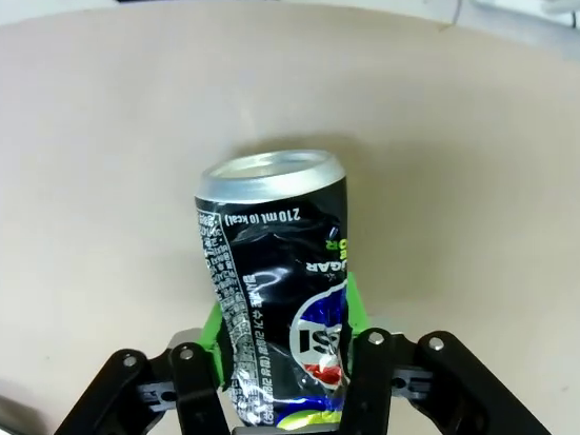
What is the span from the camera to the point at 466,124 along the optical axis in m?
0.143

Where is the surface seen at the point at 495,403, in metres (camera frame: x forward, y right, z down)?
(0.079, 0.052, 0.047)

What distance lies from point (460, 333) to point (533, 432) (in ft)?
0.367

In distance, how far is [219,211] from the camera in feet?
0.375

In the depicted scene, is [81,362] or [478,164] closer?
[478,164]

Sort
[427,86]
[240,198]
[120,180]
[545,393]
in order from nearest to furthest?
[240,198] < [427,86] < [120,180] < [545,393]

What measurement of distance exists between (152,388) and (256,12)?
0.138 meters

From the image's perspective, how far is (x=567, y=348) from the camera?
174 mm

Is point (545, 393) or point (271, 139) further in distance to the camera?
point (545, 393)

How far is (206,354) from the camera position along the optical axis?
108 millimetres

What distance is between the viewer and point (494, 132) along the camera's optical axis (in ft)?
0.467

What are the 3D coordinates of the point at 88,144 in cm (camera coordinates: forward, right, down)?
(15.9, -9.3, -3.4)

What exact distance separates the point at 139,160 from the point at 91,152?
26 millimetres

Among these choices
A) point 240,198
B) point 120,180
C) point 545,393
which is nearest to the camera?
point 240,198

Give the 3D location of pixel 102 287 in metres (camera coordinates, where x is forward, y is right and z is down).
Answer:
(0.184, -0.098, 0.037)

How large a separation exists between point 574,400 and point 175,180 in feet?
0.932

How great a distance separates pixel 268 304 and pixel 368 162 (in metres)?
0.070

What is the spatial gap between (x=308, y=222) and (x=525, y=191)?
0.107 metres

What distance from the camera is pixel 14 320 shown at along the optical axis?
203 mm

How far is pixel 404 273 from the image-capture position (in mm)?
167

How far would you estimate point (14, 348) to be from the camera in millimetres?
213

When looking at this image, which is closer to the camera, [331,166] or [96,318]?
[331,166]

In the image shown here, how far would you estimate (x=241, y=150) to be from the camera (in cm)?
15.5
